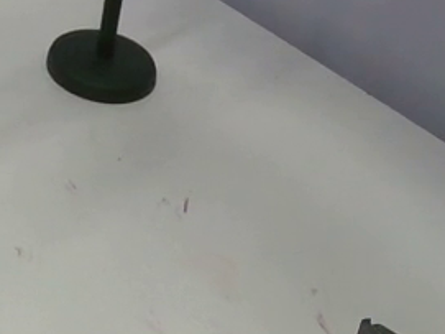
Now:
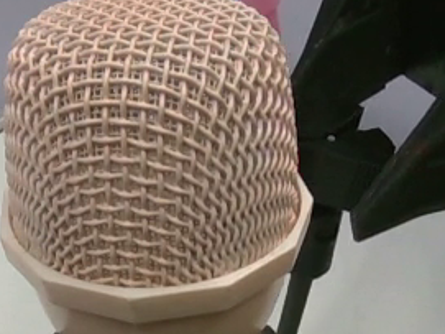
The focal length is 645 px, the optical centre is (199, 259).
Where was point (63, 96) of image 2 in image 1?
out of view
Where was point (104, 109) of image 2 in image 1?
out of view
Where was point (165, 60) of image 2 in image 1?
out of view
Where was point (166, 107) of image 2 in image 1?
out of view
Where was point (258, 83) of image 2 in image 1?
moved
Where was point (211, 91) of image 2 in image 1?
out of view
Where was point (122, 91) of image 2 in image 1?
out of view
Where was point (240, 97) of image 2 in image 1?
out of view
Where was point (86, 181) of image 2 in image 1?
out of view
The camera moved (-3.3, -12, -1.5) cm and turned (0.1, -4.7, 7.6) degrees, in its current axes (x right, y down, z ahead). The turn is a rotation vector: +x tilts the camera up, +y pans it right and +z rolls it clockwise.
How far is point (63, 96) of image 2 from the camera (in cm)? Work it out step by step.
In image 1: out of view, so can't triangulate
Depth by eye ≈ 8.6 cm
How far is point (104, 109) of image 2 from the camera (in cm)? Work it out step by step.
In image 1: out of view, so can't triangulate
Depth by eye ≈ 8.4 cm
